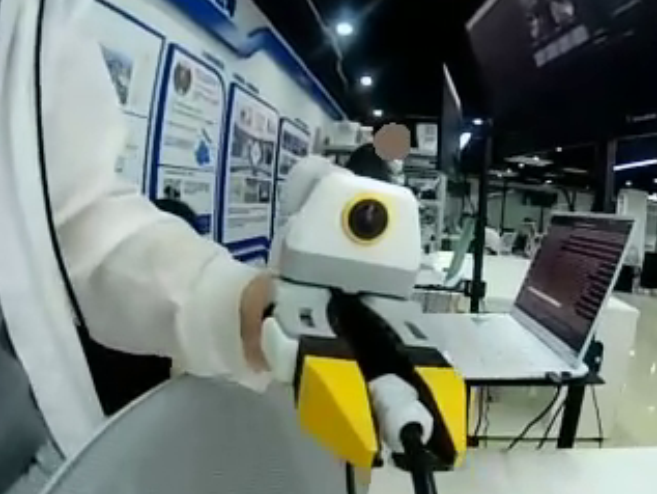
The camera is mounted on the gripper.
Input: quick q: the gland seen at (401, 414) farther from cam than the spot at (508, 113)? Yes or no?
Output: no
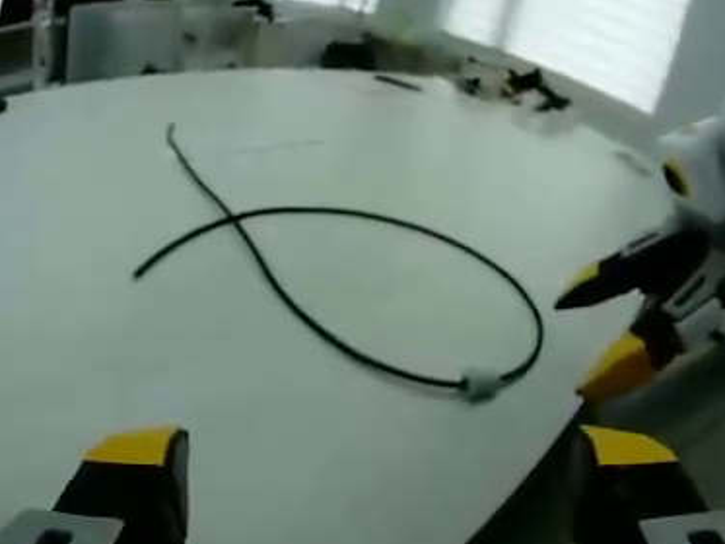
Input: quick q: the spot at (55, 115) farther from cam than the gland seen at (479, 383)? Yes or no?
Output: yes
